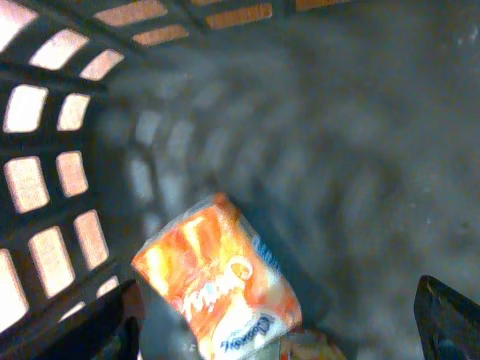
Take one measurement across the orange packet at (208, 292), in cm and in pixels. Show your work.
Actual span: about 4.5 cm
Edge pixels: (182, 313), (257, 255)
Span in pixels = sqrt((257 - 182)^2 + (313 - 255)^2) = 95 px
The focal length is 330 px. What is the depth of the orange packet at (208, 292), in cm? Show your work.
Distance = focal length * actual span / span in pixels = 330 * 4.5 / 95 = 15.6 cm
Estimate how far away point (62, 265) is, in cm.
13.4
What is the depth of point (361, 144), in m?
0.163
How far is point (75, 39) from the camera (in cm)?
11.4
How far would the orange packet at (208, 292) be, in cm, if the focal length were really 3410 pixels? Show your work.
Distance = focal length * actual span / span in pixels = 3410 * 4.5 / 95 = 161.5 cm
